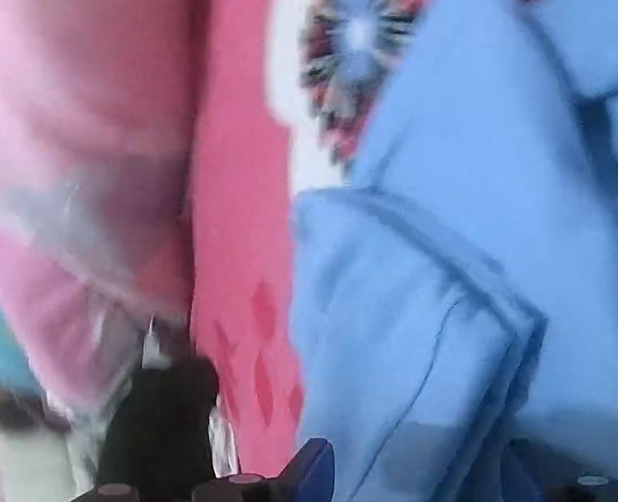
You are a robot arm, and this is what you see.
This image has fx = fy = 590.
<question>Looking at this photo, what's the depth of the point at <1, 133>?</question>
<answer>That's 52.1 cm.</answer>
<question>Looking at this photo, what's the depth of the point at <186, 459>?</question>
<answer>That's 62.0 cm.</answer>
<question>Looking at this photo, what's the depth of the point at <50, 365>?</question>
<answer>That's 68.3 cm.</answer>
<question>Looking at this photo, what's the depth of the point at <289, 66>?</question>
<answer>That's 34.2 cm.</answer>
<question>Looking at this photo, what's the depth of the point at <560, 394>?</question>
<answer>That's 11.3 cm.</answer>
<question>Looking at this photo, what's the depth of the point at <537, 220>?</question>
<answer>That's 12.8 cm.</answer>
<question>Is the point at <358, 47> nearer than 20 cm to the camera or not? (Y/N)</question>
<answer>N</answer>
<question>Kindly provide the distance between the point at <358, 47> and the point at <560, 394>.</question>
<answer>Looks like 19.5 cm.</answer>
